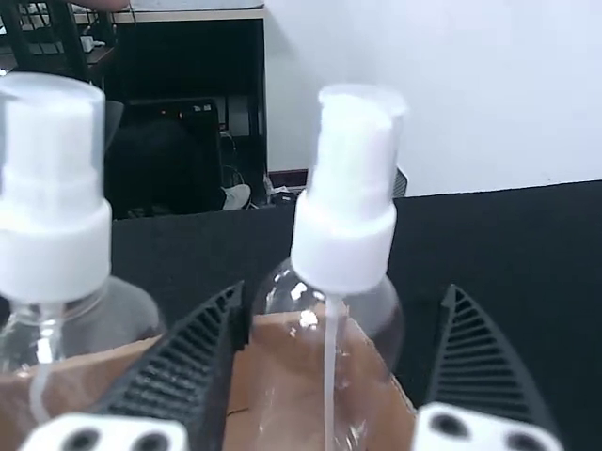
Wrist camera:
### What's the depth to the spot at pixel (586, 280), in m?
Approximately 0.259m

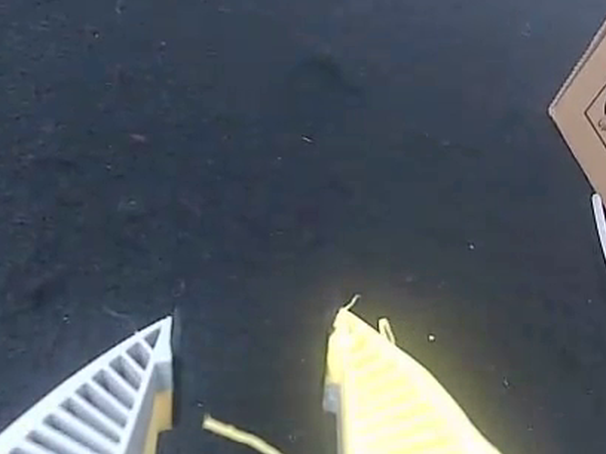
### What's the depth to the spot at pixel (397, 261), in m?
Approximately 0.250m

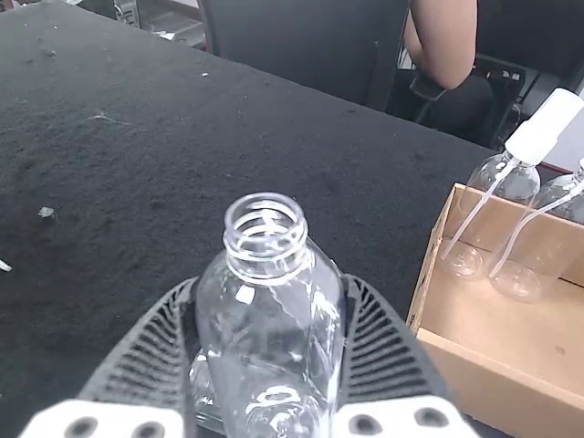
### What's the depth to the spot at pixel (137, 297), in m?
Approximately 0.334m

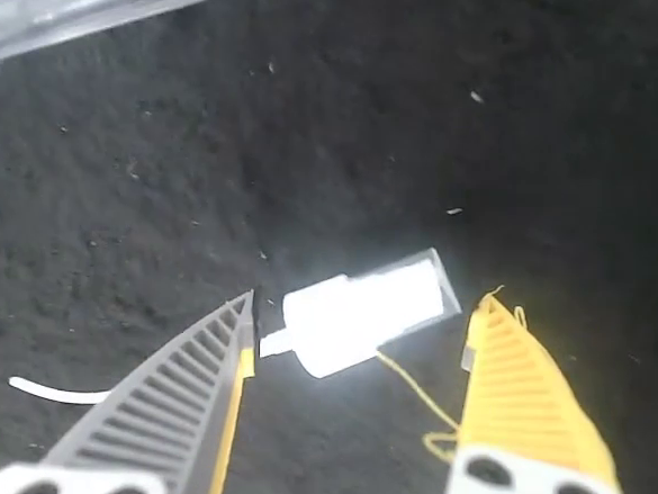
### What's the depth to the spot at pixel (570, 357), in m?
Approximately 0.138m

